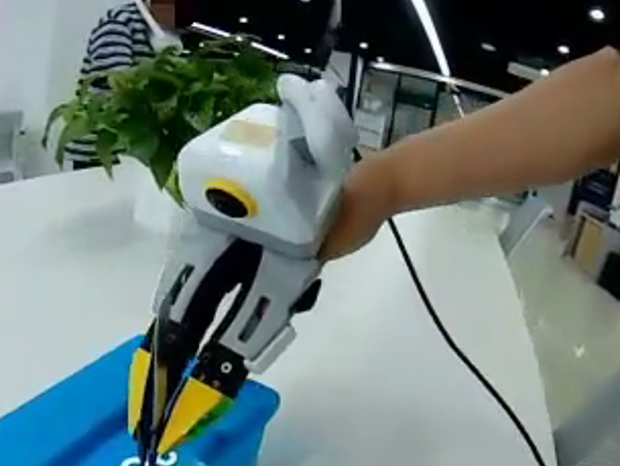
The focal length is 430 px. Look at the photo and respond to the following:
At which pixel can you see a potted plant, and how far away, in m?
(171, 94), 0.590 m

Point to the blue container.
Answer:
(57, 460)

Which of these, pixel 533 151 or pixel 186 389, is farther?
pixel 533 151

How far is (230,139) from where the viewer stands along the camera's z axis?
19.1cm

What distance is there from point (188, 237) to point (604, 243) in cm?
575.4

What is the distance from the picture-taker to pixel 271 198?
0.19 metres

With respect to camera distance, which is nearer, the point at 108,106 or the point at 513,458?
the point at 513,458

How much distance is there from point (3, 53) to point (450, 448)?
12.350 ft

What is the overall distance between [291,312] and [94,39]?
1.40m

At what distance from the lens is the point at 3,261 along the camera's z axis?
1.583 feet

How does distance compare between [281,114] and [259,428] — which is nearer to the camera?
[281,114]

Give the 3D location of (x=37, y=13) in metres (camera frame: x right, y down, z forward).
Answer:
(-1.870, -1.762, 2.432)

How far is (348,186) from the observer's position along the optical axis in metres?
0.27

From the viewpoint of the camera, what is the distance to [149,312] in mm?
434

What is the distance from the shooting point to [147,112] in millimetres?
580

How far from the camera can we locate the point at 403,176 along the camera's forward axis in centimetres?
27.9

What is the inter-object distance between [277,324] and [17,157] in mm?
2622

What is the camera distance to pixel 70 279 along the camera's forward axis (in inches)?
18.47

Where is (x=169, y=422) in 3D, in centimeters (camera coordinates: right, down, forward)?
(-7.1, 9.6, 19.6)
